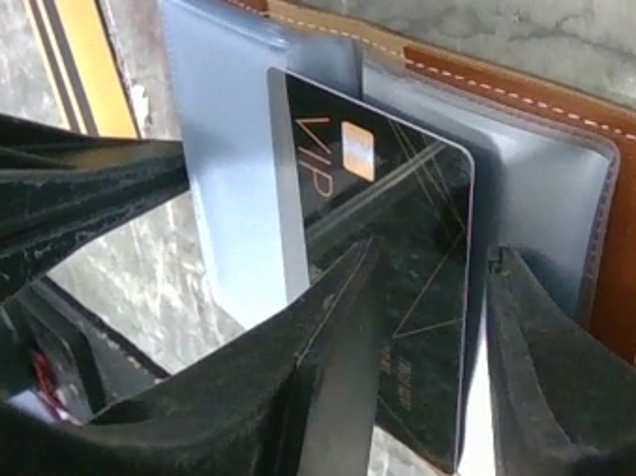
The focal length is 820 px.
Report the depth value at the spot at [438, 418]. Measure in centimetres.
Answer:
18.0 centimetres
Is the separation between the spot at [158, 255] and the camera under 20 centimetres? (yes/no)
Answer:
no
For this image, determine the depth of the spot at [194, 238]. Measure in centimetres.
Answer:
28.2 centimetres
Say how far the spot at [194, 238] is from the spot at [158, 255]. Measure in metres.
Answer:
0.042 metres
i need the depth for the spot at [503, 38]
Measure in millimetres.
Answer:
131 millimetres
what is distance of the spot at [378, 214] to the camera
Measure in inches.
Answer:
6.5 inches
